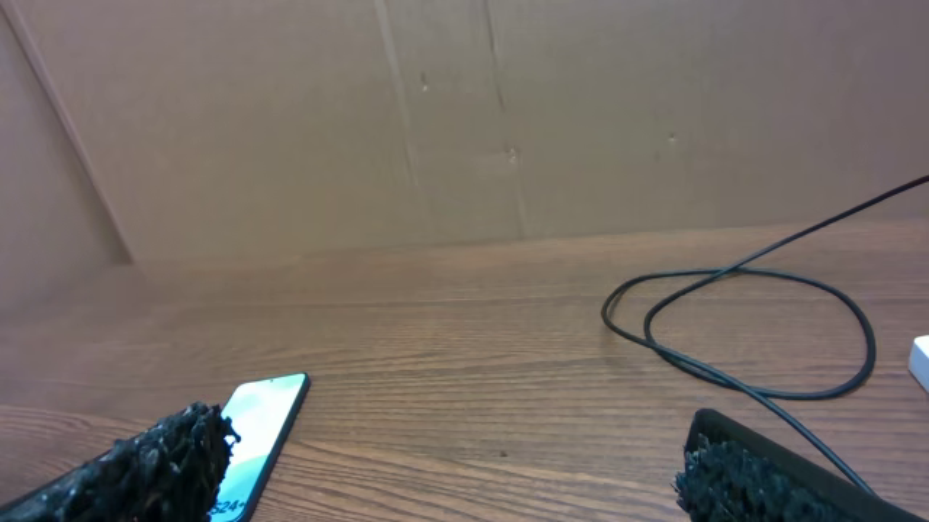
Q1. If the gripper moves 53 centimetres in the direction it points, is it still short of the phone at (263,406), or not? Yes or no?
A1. no

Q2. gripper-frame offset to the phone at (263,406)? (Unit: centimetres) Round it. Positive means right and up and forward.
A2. (-18, -22, 25)

